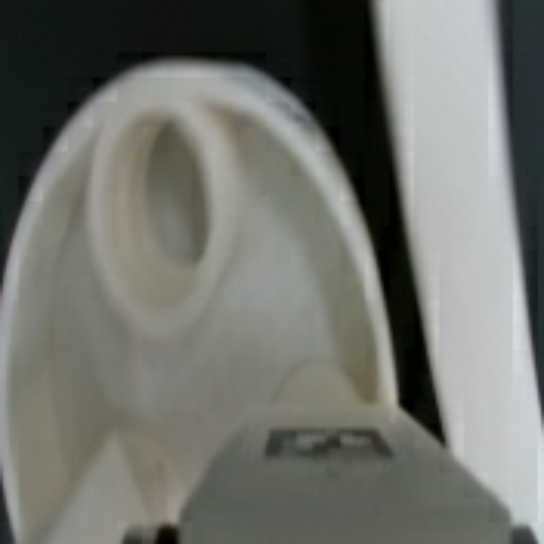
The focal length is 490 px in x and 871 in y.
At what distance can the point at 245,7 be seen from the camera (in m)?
0.131

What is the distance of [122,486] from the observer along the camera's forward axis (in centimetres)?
12.1

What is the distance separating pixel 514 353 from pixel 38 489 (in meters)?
0.125

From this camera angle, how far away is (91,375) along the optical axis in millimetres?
146

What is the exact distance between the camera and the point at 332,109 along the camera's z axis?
0.430 ft

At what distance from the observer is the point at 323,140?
127 mm

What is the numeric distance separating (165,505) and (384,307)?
0.068 meters

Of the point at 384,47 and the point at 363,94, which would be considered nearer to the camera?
the point at 384,47

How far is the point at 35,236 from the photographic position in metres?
0.124

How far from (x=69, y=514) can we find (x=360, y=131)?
0.290 feet

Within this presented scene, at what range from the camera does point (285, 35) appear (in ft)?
0.428

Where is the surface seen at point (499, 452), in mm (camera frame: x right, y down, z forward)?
(53, 24, 112)

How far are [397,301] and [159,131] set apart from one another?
7.0 cm

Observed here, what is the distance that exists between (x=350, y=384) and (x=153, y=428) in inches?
2.34

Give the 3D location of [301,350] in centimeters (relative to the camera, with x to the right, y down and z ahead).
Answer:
(0.8, 1.3, 13.7)

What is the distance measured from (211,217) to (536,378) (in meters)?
0.096

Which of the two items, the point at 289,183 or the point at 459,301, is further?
the point at 289,183

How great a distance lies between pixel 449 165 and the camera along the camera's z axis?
0.341ft

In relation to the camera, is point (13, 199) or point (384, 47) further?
point (13, 199)

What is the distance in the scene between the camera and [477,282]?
0.107 meters

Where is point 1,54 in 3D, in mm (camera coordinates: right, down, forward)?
(-75, -34, 141)
